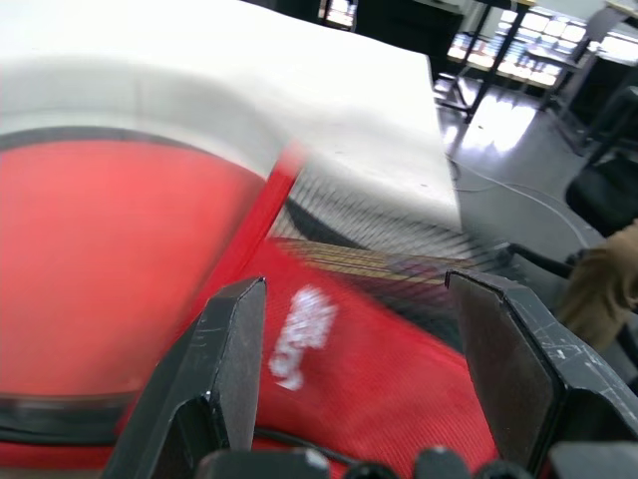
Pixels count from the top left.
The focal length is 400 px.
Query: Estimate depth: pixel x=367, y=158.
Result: Approx. 0.300 meters.
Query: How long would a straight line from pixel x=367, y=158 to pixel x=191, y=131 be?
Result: Approx. 0.128 meters.
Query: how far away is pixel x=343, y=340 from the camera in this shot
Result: Approx. 0.148 meters.
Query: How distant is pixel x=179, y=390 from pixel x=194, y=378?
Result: Approx. 0.003 meters.
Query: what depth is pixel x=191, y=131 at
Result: Approx. 0.265 meters.
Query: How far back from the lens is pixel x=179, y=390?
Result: Approx. 0.061 meters.
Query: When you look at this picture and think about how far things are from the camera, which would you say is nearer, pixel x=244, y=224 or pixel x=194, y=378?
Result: Pixel x=194, y=378.
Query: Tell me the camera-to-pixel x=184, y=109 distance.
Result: Approx. 0.282 meters.
